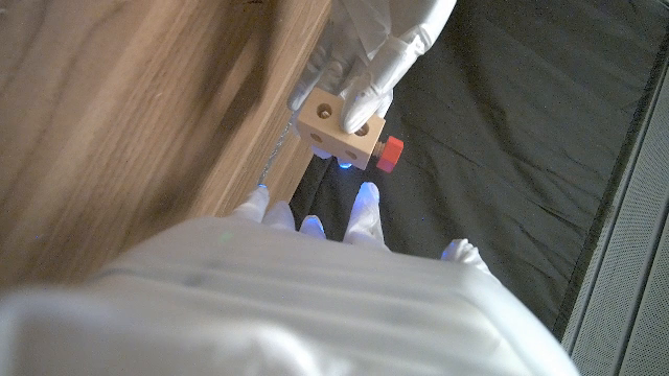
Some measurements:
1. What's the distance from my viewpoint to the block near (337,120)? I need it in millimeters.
186 millimeters.
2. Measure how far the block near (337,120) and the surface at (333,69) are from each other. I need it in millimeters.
52 millimeters.
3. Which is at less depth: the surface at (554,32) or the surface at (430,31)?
The surface at (430,31).
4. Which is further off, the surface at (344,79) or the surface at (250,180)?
The surface at (250,180).
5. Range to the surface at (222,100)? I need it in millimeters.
223 millimeters.
